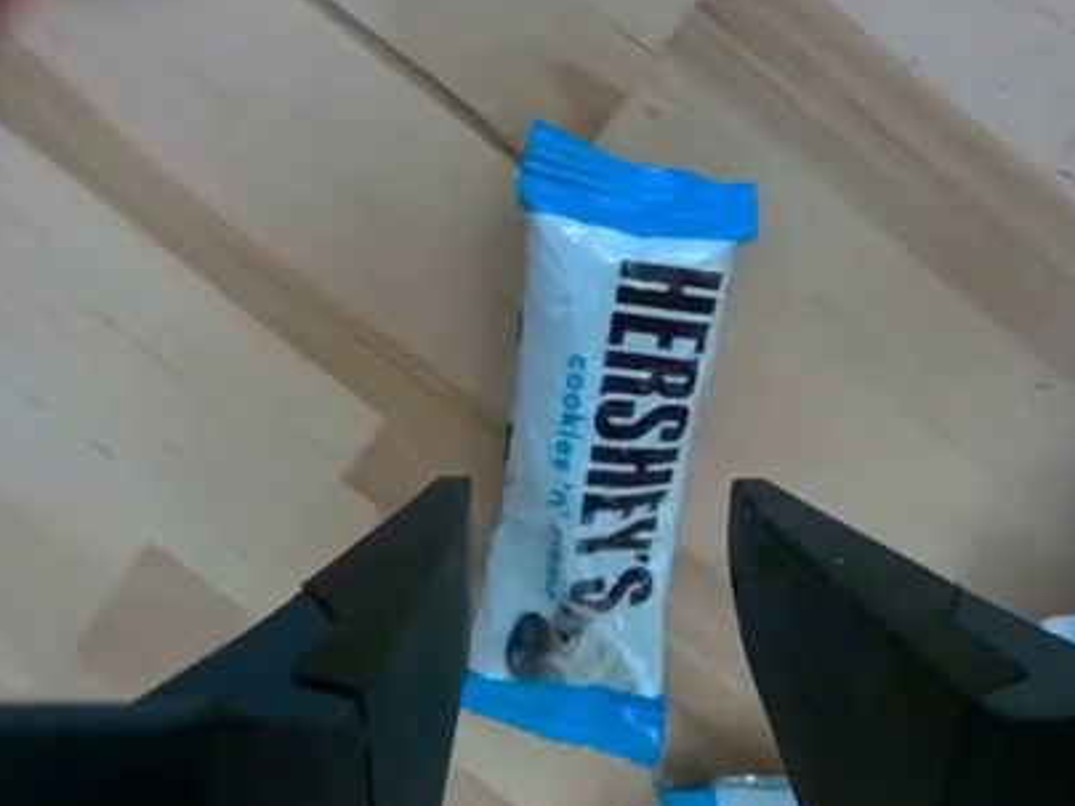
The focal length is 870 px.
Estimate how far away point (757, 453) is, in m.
0.134
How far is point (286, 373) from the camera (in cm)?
13.9
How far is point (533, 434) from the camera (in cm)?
12.1
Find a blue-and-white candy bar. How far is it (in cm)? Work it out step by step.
Location: (621, 410)
Edges: (542, 733), (644, 165)
Apparent span = √((644 - 542)² + (733 - 165)²) = 577 px
Physical span ≈ 8.6 cm
Distance from the camera = focal length × physical span / apparent span = 870 × 8.6 / 577 = 13.0 cm
